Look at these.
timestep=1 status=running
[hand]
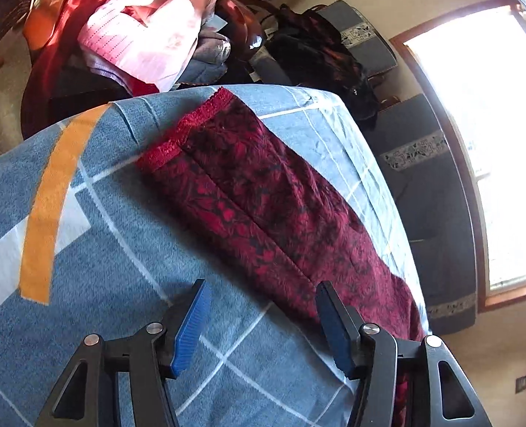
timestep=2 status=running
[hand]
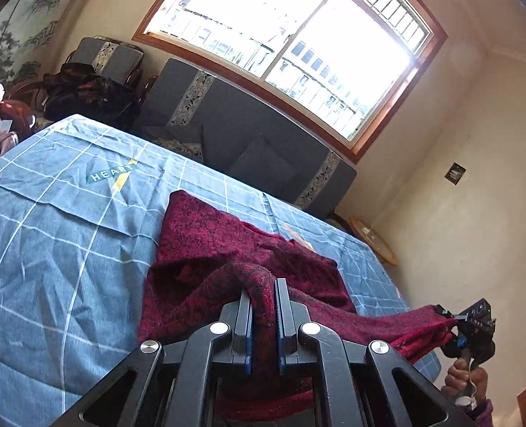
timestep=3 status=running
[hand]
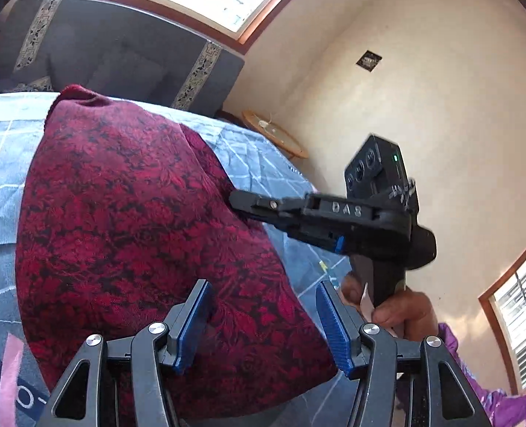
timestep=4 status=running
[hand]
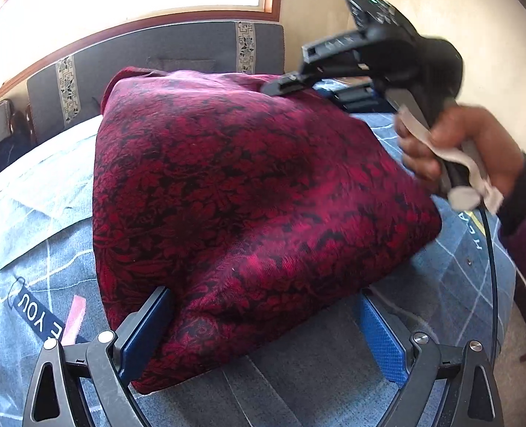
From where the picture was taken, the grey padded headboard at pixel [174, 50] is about 0.892 m away.
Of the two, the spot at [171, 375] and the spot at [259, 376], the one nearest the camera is the spot at [171, 375].
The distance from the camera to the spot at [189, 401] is 0.088 m.
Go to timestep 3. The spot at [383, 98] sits 1.363 m from the camera.
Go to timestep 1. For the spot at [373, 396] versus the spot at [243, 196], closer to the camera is the spot at [373, 396].
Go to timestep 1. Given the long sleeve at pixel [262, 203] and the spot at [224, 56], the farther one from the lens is the spot at [224, 56].
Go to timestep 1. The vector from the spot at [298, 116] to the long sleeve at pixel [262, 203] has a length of 0.166 m.
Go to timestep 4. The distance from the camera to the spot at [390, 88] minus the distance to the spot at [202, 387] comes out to 0.040 m.
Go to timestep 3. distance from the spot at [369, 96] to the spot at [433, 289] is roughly 1.488 m
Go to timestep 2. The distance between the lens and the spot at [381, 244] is 1.707 m.
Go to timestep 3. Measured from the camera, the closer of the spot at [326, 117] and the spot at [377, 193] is the spot at [377, 193].
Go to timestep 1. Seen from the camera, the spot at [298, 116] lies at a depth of 0.264 m.
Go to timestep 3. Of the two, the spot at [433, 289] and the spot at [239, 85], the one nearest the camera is the spot at [433, 289].
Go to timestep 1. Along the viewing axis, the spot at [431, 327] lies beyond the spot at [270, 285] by 0.964 m.
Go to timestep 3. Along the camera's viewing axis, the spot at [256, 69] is 1.473 m out.
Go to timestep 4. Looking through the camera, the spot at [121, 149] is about 0.101 m away.
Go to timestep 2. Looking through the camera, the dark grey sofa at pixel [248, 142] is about 1.386 m away.
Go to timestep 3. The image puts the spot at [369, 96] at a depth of 1.433 m.
